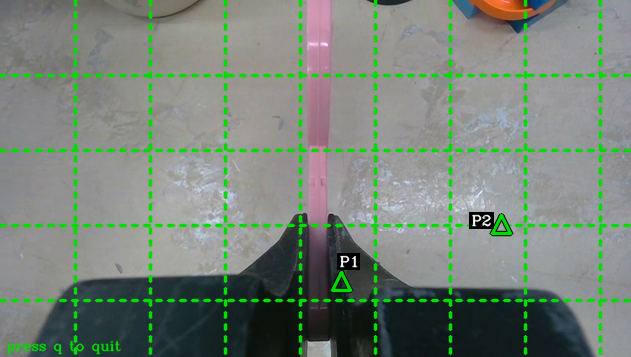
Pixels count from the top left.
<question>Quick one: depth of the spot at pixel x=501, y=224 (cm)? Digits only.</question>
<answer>33.9</answer>
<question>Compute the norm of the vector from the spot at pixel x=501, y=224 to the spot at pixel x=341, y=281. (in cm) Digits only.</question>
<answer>32.1</answer>
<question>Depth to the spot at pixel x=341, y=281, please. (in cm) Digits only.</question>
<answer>7.7</answer>
